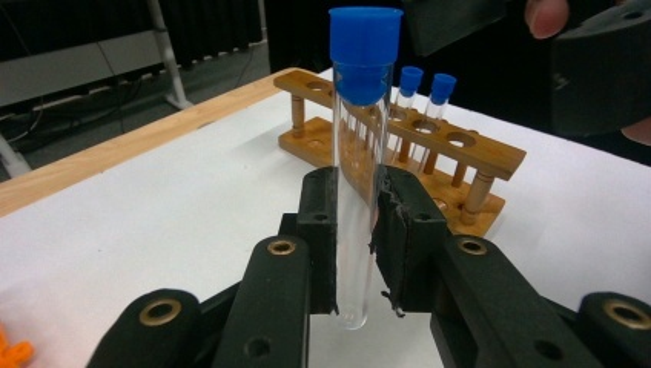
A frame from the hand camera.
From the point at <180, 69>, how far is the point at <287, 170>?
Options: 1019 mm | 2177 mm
2177 mm
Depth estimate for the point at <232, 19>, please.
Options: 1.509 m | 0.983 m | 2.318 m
2.318 m
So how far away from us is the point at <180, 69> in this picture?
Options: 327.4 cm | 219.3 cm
219.3 cm
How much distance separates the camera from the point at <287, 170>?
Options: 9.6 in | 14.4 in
14.4 in
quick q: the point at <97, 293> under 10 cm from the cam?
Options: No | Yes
No
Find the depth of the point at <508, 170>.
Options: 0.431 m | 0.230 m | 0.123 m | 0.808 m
0.230 m
